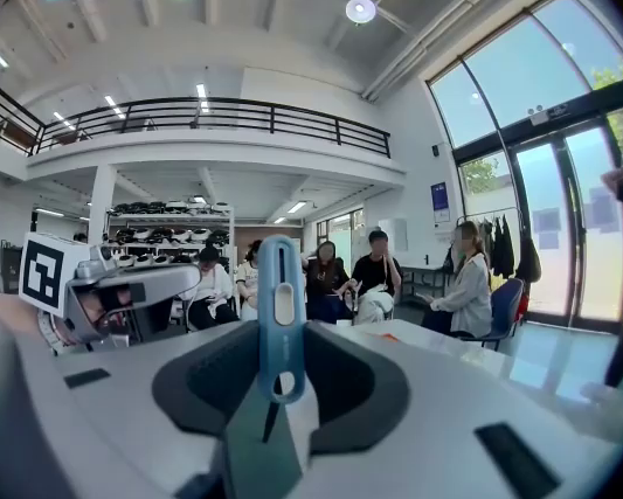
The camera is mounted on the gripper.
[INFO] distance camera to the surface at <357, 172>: 2.3 metres
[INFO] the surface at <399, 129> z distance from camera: 2.4 metres
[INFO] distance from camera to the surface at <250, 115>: 2.1 metres
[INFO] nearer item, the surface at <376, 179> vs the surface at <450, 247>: the surface at <450, 247>
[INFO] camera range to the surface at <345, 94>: 2.5 metres
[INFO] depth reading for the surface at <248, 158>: 1.9 metres
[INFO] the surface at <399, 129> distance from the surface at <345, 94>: 1.2 metres
